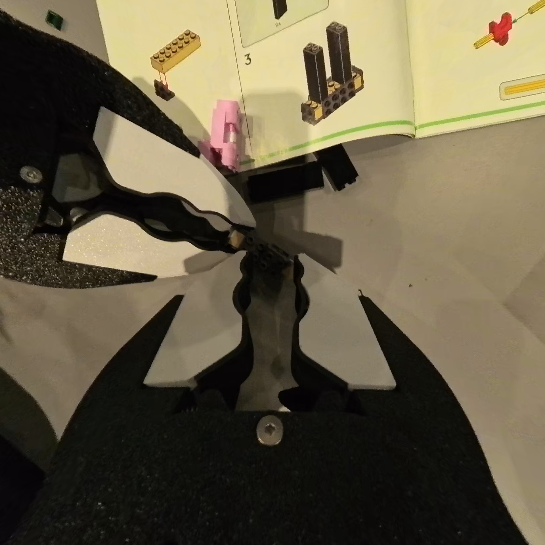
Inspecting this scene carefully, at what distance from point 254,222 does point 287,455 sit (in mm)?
128

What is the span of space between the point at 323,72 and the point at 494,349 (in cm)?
21.6

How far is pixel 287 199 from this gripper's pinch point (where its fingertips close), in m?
0.045

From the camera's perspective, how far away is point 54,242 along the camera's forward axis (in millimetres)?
98

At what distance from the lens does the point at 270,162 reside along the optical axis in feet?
0.497

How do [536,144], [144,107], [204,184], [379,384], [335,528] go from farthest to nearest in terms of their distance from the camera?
[536,144], [204,184], [144,107], [379,384], [335,528]

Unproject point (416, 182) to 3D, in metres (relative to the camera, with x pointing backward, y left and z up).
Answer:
(-0.152, -0.096, 0.060)

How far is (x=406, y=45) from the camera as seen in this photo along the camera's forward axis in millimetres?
135

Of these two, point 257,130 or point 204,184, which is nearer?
point 204,184

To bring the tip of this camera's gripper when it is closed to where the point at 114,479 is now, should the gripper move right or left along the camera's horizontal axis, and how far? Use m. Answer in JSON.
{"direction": "left", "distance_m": 0.030}

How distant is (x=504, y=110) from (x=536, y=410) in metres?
0.206

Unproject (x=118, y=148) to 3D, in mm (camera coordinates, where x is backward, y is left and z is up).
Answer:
(-95, 64, 52)

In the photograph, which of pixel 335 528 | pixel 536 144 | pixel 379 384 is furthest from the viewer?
pixel 536 144

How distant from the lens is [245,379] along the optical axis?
7.6 centimetres

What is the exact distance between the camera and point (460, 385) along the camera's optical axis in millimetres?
167

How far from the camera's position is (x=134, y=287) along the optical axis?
0.174 m

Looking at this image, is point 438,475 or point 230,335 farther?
point 230,335

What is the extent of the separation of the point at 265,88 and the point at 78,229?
0.442ft

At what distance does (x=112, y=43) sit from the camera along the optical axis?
152mm

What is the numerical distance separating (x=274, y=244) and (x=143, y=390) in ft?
0.348

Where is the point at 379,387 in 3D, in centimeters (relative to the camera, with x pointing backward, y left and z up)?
(-6.2, -2.9, -3.1)

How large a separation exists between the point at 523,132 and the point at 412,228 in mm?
86

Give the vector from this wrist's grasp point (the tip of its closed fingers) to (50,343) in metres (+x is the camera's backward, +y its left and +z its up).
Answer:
(-0.040, 0.178, -0.067)

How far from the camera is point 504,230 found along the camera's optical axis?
0.499 ft

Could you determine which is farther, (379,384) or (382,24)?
(382,24)

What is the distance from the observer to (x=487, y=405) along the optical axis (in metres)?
0.167

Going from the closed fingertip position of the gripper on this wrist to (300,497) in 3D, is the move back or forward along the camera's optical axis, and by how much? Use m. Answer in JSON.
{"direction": "back", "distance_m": 0.103}
